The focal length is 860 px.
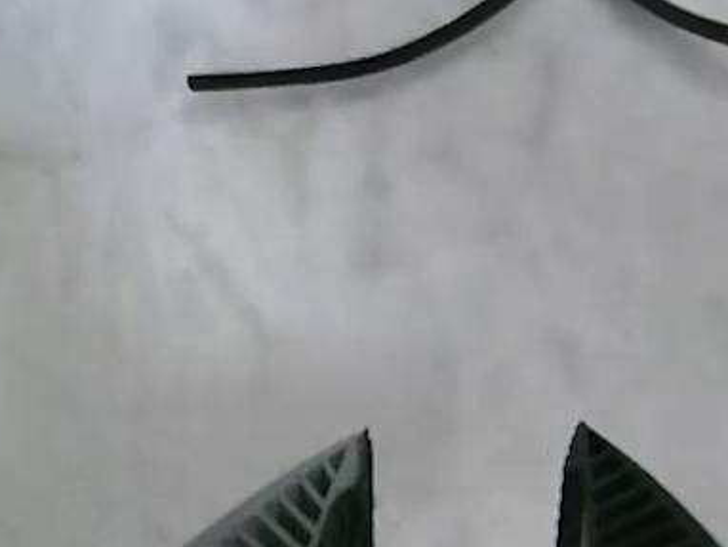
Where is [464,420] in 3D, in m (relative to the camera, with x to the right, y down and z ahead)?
(0.017, 0.024, 0.143)

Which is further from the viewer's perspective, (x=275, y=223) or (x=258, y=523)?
(x=275, y=223)

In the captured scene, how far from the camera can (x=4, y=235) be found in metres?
0.161

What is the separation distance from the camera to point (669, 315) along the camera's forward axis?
13.7cm

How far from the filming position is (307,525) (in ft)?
0.347

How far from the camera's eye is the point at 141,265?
0.511ft

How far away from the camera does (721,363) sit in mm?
135

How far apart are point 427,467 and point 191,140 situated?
7.0 cm

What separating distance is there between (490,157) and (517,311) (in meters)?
0.026

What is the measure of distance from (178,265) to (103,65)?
3.8 centimetres

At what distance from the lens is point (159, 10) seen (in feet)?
0.512

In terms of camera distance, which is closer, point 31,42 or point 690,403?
point 690,403

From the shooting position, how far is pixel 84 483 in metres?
0.157

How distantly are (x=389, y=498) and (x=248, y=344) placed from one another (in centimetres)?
3.6

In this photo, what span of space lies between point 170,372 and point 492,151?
68 millimetres

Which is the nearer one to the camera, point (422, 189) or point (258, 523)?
point (258, 523)

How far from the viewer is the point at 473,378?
143 mm

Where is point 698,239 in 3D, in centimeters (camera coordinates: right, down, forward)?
(5.3, -0.5, 13.6)

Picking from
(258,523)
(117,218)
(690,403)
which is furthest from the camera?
(117,218)

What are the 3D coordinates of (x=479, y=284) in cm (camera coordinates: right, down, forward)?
(1.9, 0.2, 14.3)

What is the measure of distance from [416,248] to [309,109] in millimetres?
30

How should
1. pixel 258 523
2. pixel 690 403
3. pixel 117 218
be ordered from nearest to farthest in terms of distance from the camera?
1. pixel 258 523
2. pixel 690 403
3. pixel 117 218

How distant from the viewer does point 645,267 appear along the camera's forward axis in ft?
0.453
